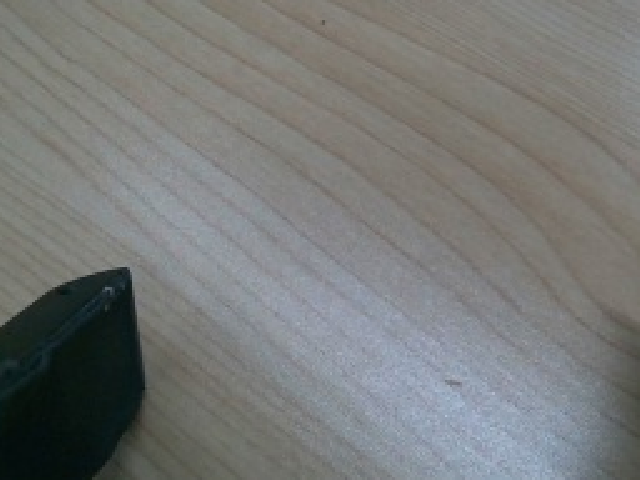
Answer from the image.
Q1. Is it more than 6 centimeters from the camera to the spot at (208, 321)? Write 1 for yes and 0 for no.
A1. 1

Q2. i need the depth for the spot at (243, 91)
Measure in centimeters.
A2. 13.2

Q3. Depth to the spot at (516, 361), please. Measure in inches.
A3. 3.8

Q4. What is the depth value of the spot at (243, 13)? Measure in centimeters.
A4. 14.4

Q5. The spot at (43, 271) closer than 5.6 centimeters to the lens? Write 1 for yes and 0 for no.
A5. 0

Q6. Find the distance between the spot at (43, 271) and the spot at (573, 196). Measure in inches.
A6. 4.3

